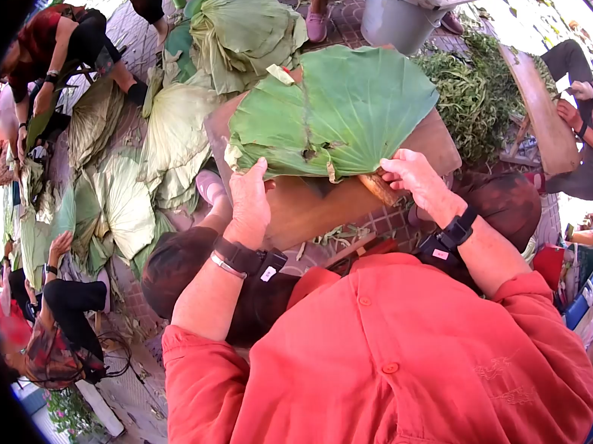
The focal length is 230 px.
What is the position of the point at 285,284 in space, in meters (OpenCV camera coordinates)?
(-0.022, 0.119, 0.431)

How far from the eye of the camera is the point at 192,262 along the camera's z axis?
1.140 ft

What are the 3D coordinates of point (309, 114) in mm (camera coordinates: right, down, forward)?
(21, -202, 406)

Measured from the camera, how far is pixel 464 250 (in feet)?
0.894

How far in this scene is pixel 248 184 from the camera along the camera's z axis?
0.327m

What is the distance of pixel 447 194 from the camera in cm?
27.3

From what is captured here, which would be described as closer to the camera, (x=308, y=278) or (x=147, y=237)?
(x=308, y=278)

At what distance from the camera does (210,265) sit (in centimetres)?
30.0

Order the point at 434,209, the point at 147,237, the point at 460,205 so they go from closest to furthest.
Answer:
the point at 460,205 < the point at 434,209 < the point at 147,237

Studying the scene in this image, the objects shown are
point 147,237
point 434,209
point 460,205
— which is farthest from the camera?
point 147,237

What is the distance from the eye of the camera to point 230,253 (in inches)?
11.91

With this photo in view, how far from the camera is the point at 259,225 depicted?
327mm

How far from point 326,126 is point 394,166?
0.482ft

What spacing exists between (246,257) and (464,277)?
348 mm

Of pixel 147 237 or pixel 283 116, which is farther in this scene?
pixel 147 237

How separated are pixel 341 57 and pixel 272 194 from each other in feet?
1.072

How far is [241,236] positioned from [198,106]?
568 millimetres

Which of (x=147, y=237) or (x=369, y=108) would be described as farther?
(x=147, y=237)

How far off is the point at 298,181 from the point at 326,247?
0.334 m

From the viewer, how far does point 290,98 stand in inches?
16.10

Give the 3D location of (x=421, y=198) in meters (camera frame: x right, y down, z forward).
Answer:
(0.184, -0.035, 0.309)

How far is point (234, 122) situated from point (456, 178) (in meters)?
0.705

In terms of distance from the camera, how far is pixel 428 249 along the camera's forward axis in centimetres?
31.1
